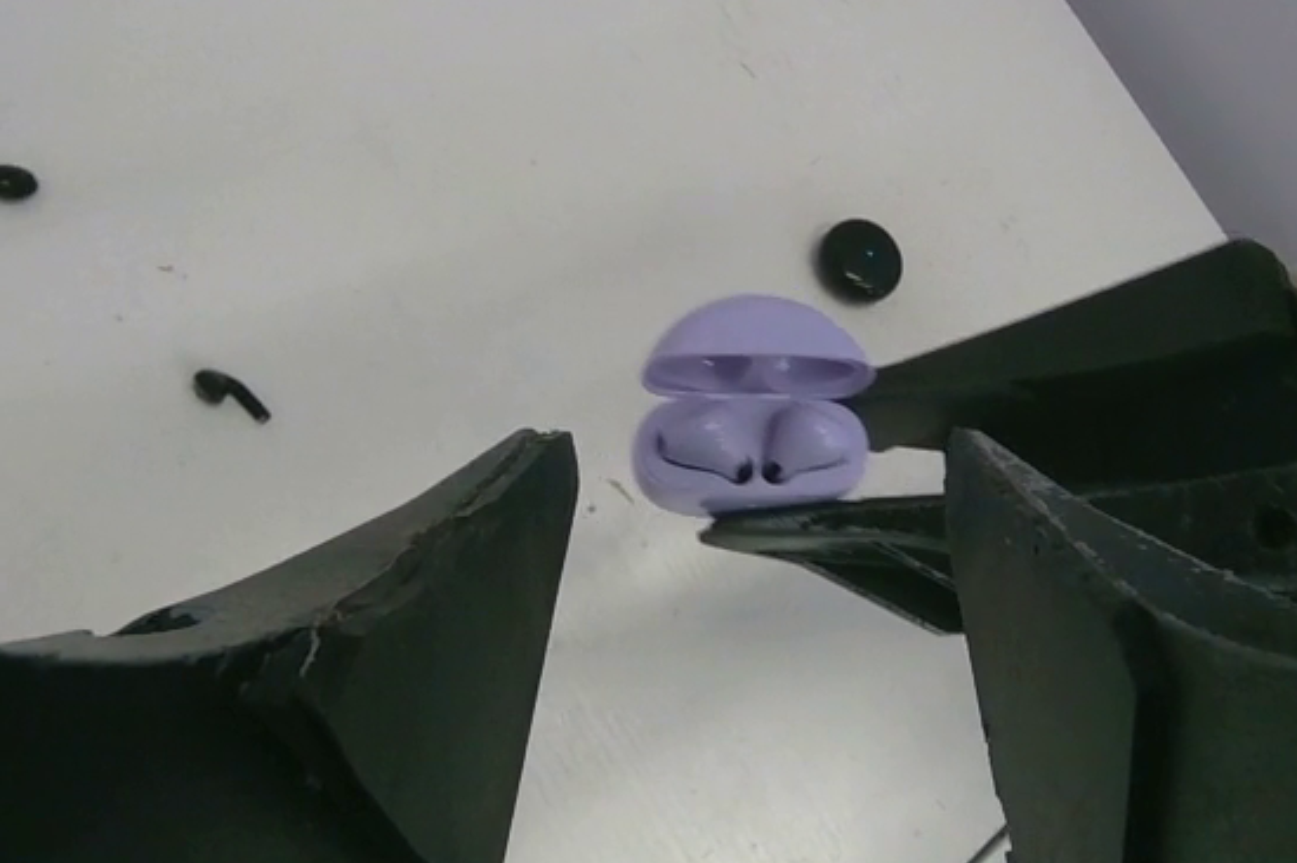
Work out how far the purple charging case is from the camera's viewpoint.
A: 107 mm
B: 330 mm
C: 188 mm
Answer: C
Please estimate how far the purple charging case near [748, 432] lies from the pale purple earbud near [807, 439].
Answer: 12 mm
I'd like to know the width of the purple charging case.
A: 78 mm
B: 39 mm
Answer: B
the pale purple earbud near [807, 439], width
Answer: 17 mm
